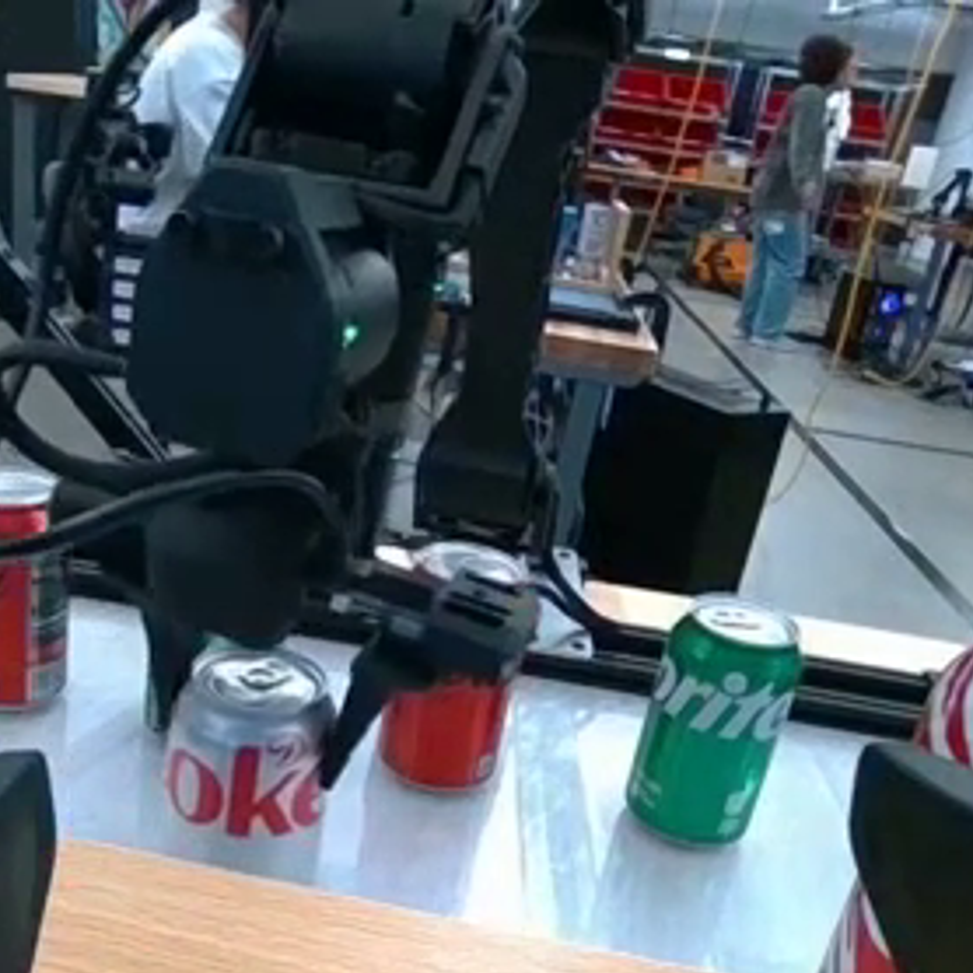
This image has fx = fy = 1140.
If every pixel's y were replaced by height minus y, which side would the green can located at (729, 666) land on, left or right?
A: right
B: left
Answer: A
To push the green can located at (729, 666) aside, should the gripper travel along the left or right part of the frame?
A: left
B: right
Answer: B
